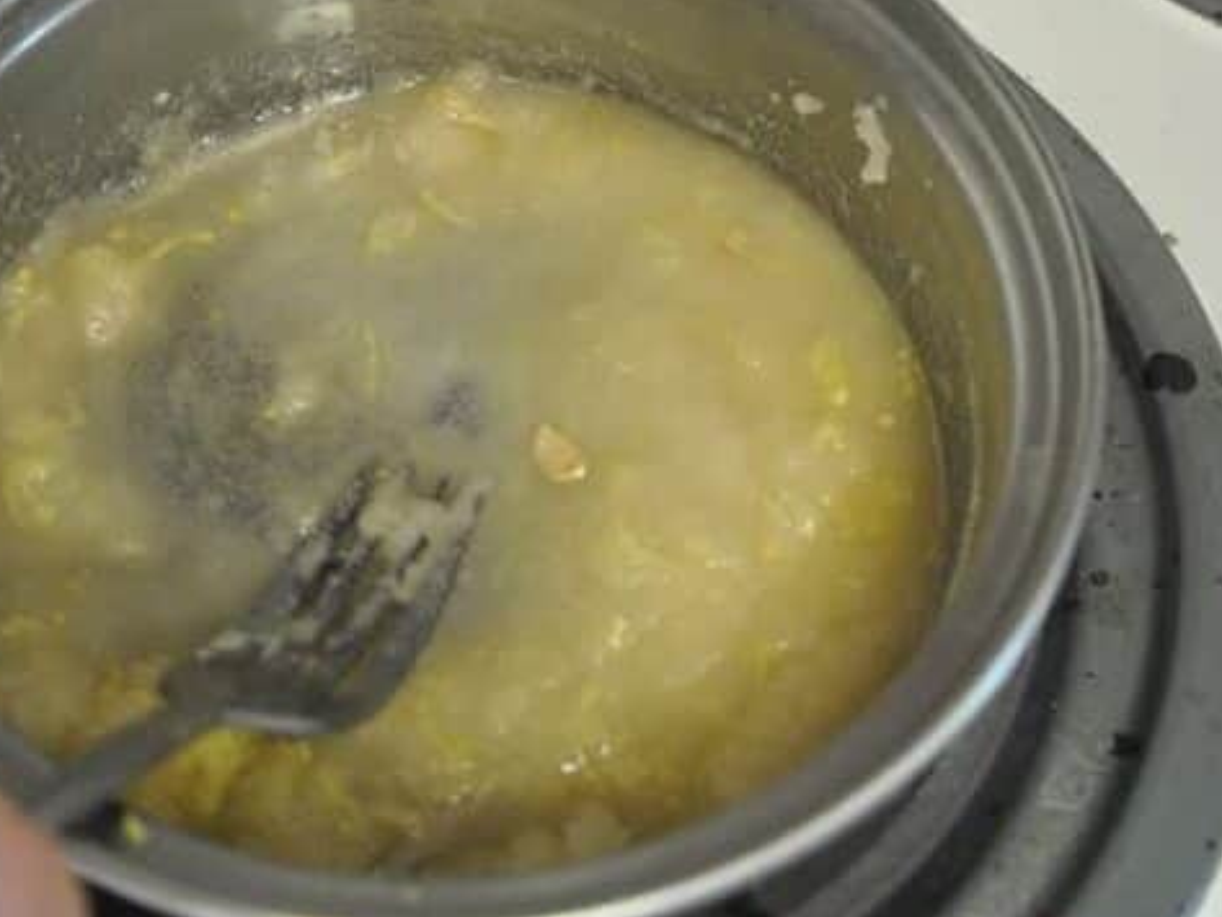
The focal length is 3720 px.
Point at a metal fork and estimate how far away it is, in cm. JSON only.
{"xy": [300, 641], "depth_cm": 50.3}
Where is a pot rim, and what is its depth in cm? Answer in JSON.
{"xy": [370, 900], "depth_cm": 43.5}
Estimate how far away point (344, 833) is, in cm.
49.7
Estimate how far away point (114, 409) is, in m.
0.55
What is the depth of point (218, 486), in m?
0.54
